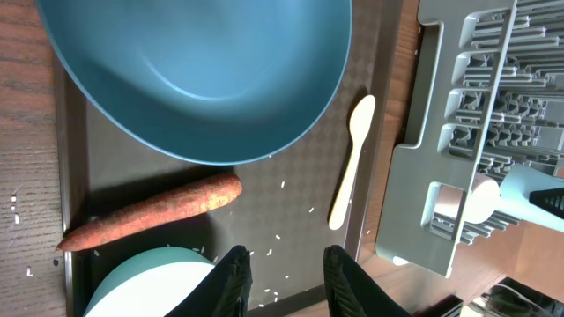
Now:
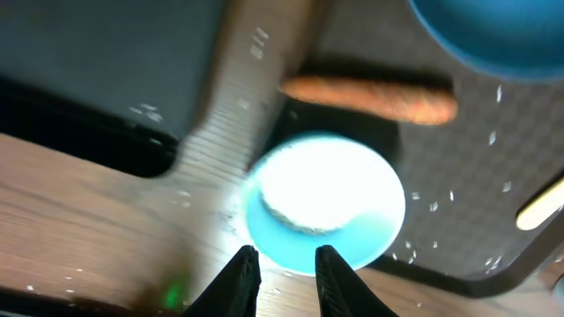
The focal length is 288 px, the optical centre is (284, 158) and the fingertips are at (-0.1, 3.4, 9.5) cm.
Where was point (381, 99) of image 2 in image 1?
[171, 209]
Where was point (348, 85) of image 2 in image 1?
[133, 213]
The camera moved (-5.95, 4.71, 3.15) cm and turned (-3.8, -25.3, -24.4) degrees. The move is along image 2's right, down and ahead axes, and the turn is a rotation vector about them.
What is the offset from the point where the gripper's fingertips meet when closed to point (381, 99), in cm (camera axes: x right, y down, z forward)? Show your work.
In image 1: (171, 209)
Lens distortion: small
Without the rotation = (171, 209) rotated by (3.8, 25.3, 24.4) degrees = (294, 165)
Parallax in x = 294 − 381 = -87 px
Pixels from centre = 294 − 284 = 10 px
Depth = (focal length × move right − pixels from centre × move ahead) / parallax = (288 × (-5.95) − 10 × 3.15) / (-87) = (-1713.6 − 31.5) / (-87) = -1745.1 / (-87) = 20.1 cm
Right of the camera = (x − centre x) × depth / focal length = (381 − 284) × 20.1 / 288 = 6.8 cm
Down from the camera = (y − centre y) × depth / focal length = (99 − 158) × 20.1 / 288 = -4.1 cm
From the fingertips = (right, down, depth) − fingertips = (6.8, -4.1, 20.1) − (-0.1, 3.4, 9.5) = (6.9, -7.5, 10.6) cm
Between the fingers? no
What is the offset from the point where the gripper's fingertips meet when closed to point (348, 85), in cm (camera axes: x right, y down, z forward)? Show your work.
In image 1: (133, 213)
Lens distortion: small
Without the rotation = (133, 213) rotated by (3.8, 25.3, 24.4) degrees = (265, 154)
Parallax in x = 265 − 348 = -83 px
Pixels from centre = 265 − 284 = -19 px
Depth = (focal length × move right − pixels from centre × move ahead) / parallax = (288 × (-5.95) − (-19) × 3.15) / (-83) = (-1713.6 − (-59.85)) / (-83) = -1653.75 / (-83) = 19.9 cm
Right of the camera = (x − centre x) × depth / focal length = (348 − 284) × 19.9 / 288 = 4.4 cm
Down from the camera = (y − centre y) × depth / focal length = (85 − 158) × 19.9 / 288 = -5.0 cm
From the fingertips = (right, down, depth) − fingertips = (4.4, -5.0, 19.9) − (-0.1, 3.4, 9.5) = (4.5, -8.4, 10.4) cm
Between the fingers? no
